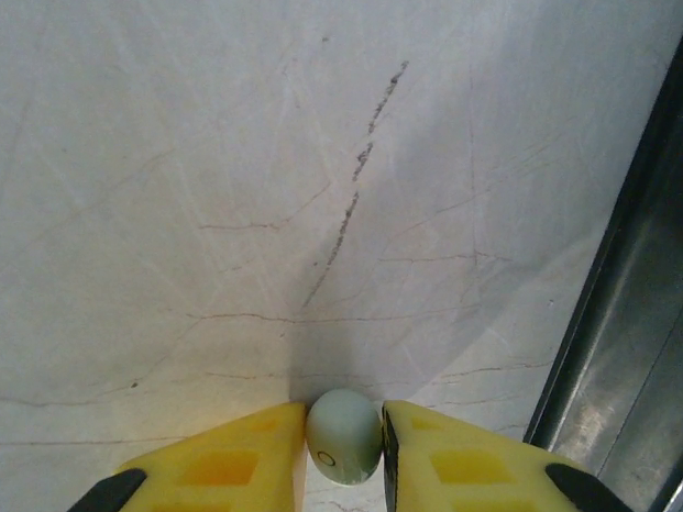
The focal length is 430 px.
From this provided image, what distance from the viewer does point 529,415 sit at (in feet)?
0.471

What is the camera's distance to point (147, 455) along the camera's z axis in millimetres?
70

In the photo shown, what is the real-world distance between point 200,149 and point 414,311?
5.7 cm

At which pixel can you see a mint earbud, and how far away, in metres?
[344, 435], 0.083 metres

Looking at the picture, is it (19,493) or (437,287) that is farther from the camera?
(437,287)

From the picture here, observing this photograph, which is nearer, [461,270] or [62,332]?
[62,332]

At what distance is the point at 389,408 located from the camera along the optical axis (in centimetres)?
8.3

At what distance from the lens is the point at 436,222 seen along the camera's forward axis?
0.289 ft

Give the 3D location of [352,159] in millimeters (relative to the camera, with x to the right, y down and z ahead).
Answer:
(2, -16, 73)

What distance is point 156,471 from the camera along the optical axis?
0.204ft

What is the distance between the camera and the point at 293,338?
83mm

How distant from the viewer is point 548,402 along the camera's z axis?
0.141m

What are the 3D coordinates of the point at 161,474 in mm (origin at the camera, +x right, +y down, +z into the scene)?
(-26, 32, 62)

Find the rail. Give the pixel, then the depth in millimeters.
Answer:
[628,325], 120 millimeters

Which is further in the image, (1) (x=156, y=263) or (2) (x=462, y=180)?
(2) (x=462, y=180)

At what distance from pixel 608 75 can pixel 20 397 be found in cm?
12.6

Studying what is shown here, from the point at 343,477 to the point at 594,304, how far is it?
0.089 m

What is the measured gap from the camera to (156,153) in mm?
58

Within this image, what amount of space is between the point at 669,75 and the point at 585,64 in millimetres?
31
